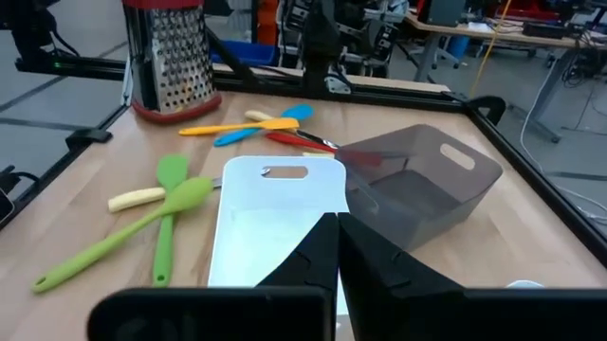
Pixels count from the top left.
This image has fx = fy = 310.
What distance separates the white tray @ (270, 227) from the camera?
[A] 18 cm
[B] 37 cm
[B] 37 cm
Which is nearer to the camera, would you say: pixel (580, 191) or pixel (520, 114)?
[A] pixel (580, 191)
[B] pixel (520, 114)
[A] pixel (580, 191)
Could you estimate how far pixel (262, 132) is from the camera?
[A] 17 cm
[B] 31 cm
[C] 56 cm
[C] 56 cm
